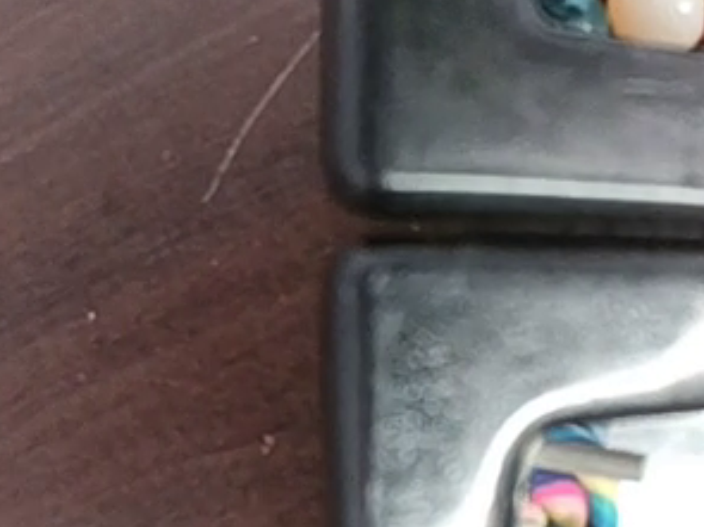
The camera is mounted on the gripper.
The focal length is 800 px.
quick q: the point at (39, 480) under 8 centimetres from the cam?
No.
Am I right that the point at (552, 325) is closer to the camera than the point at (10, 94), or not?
Yes.
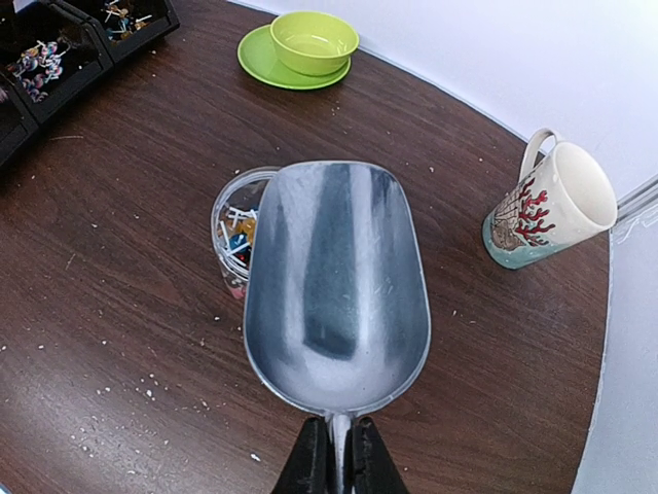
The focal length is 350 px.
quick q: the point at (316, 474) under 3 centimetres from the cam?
No.
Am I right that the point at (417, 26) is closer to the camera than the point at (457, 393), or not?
No.
